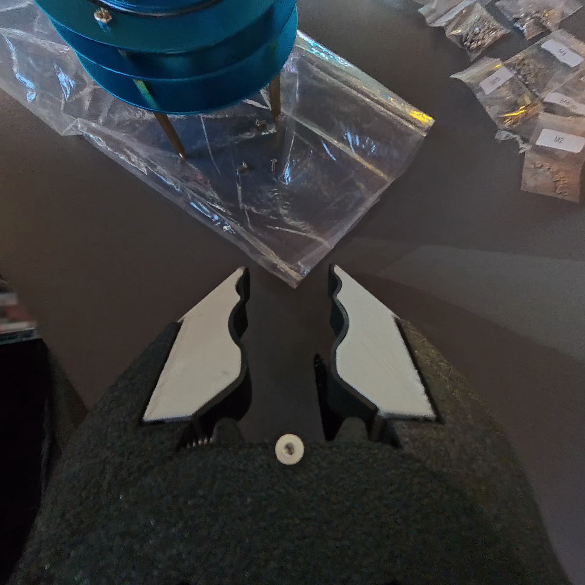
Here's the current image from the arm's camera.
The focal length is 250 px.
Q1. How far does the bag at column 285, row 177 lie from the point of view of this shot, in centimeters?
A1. 16.8cm

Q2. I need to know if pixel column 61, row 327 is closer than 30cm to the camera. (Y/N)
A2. Y

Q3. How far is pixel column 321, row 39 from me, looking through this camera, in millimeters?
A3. 188mm

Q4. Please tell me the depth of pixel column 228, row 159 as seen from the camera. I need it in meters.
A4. 0.169m

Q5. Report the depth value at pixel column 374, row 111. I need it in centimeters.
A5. 17.8cm

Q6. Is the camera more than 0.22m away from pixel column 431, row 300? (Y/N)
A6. N

